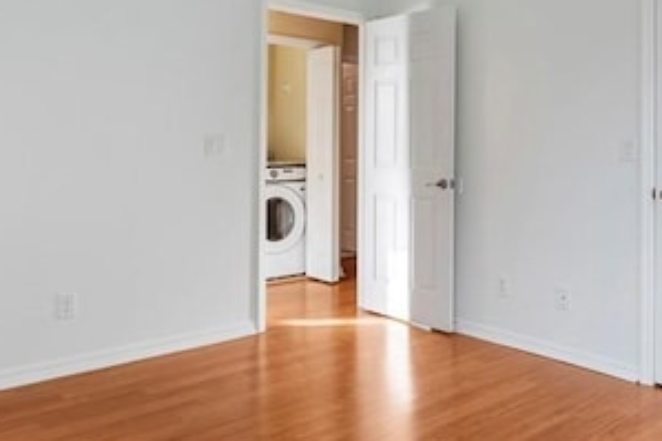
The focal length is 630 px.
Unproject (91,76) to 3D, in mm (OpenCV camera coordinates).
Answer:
(-1261, -789, 3485)

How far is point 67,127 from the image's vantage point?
3449mm

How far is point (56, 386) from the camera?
3.43 meters

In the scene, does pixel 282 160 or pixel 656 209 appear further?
pixel 282 160

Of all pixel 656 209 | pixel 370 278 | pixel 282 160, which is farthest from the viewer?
pixel 282 160

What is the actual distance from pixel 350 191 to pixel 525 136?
3.16m

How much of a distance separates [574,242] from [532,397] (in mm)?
889

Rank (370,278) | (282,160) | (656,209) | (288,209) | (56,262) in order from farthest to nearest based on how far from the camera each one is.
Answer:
(282,160), (288,209), (370,278), (56,262), (656,209)

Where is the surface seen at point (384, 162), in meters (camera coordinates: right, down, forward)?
(0.40, -0.42, 4.45)

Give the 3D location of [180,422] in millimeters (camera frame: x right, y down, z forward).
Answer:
(-623, 849, 2935)

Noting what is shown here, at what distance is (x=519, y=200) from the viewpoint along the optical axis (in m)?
3.64

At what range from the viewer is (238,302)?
163 inches

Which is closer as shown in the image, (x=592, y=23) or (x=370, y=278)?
(x=592, y=23)

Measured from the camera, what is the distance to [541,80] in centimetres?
342

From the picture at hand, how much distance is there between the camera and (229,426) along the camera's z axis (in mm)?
2859

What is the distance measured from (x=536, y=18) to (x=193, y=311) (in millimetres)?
2676

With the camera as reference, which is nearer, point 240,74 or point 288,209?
point 240,74

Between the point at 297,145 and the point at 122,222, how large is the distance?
3.15m

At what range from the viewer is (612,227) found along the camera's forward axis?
314cm

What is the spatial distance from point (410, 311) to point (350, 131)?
2563 mm

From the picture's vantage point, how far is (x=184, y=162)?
12.6ft

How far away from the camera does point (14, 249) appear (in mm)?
3381

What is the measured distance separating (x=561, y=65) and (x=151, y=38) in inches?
91.9
